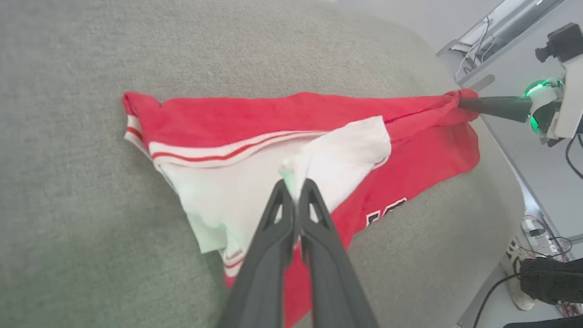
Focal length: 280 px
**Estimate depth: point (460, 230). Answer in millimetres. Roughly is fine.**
Its depth is about 329 mm.

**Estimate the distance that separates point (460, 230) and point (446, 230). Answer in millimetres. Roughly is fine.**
Estimated: 30 mm.

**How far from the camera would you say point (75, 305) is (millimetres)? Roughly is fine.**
I'd say 137 mm.

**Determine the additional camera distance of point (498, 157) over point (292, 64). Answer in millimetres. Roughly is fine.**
It's 185 mm deeper.

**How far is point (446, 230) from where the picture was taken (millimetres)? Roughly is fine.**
Roughly 314 mm from the viewpoint.

